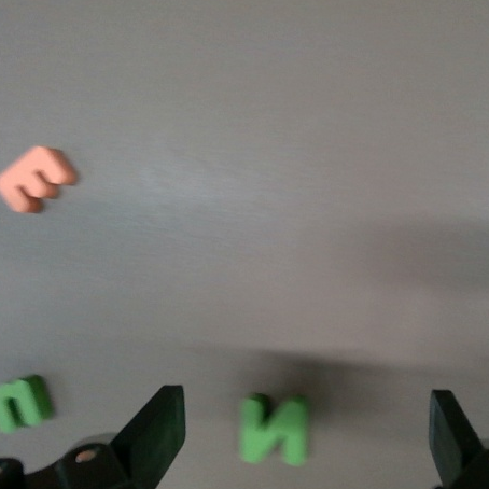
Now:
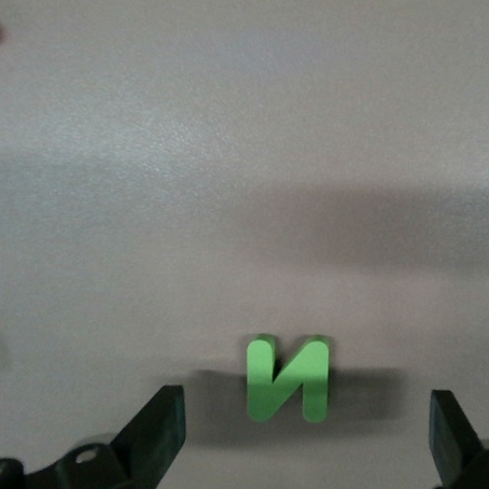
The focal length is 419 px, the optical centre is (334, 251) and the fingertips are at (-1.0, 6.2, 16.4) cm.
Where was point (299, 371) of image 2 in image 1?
[284, 425]
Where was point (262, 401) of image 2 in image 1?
[254, 447]
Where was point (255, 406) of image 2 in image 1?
[248, 451]
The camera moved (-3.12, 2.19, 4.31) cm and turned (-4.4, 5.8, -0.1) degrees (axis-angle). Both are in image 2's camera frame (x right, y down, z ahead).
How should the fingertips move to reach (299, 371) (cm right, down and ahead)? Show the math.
Match in image 1: (284, 425)
Lens distortion: small
Without the rotation = (284, 425) rotated by (4.4, -5.8, 0.1) degrees = (242, 391)
Shift in x = 242 - 299 = -57 px
Pixels from centre = 242 - 334 = -92 px
Depth = (focal length * move right - pixels from centre * move ahead) / shift = (419 * (-3.12) - (-92) * 4.31) / (-57) = (-1307.28 - (-396.52)) / (-57) = -910.76 / (-57) = 16.0 cm
Right of the camera = (x - centre x) * depth / focal length = (299 - 334) * 16.0 / 419 = -1.3 cm
Down from the camera = (y - centre y) * depth / focal length = (371 - 251) * 16.0 / 419 = 4.6 cm
From the fingertips = (right, down, depth) - fingertips = (-1.3, 4.6, 16.0) - (-1.0, 6.2, 16.4) = (-0.3, -1.6, -0.4) cm
Between the fingers? maybe
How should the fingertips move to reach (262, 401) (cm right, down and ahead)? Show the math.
Match in image 1: (254, 447)
Lens distortion: small
Without the rotation = (254, 447) rotated by (4.4, -5.8, 0.1) degrees = (212, 413)
Shift in x = 212 - 262 = -50 px
Pixels from centre = 212 - 334 = -122 px
Depth = (focal length * move right - pixels from centre * move ahead) / shift = (419 * (-3.12) - (-122) * 4.31) / (-50) = (-1307.28 - (-525.82)) / (-50) = -781.46 / (-50) = 15.6 cm
Right of the camera = (x - centre x) * depth / focal length = (262 - 334) * 15.6 / 419 = -2.7 cm
Down from the camera = (y - centre y) * depth / focal length = (401 - 251) * 15.6 / 419 = 5.6 cm
From the fingertips = (right, down, depth) - fingertips = (-2.7, 5.6, 15.6) - (-1.0, 6.2, 16.4) = (-1.7, -0.6, -0.8) cm
Between the fingers? yes
